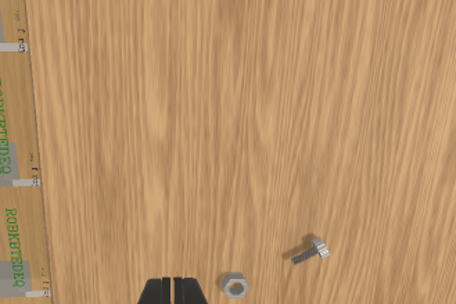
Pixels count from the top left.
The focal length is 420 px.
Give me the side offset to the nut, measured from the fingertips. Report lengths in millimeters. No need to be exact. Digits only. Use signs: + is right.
+47
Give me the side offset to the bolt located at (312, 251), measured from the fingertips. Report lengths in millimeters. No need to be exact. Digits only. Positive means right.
+97
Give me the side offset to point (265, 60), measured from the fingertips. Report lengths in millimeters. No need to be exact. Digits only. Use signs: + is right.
+57
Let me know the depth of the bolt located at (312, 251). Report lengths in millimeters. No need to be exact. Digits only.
285
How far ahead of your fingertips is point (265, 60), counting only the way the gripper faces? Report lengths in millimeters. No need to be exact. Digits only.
156
